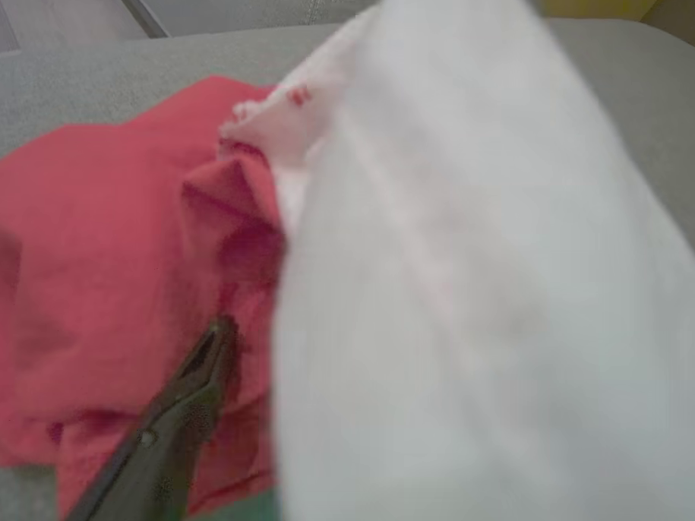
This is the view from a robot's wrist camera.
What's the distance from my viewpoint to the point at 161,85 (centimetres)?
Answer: About 22.8cm.
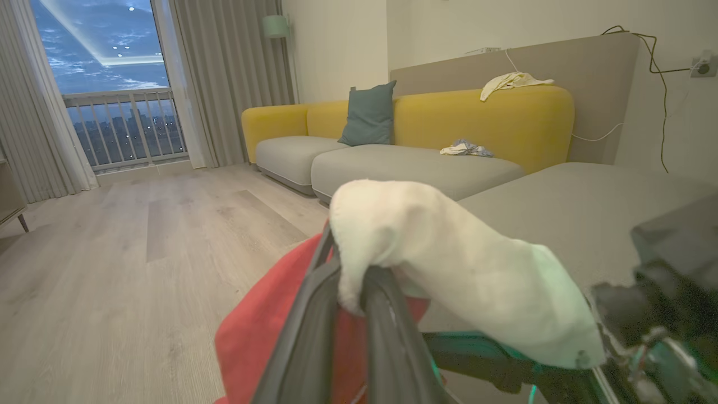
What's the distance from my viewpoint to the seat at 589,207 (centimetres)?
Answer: About 65.5cm.
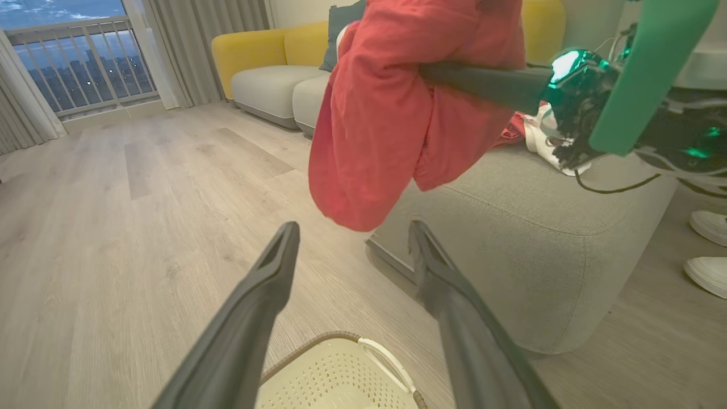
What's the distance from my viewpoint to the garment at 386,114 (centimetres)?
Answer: About 19.3cm.
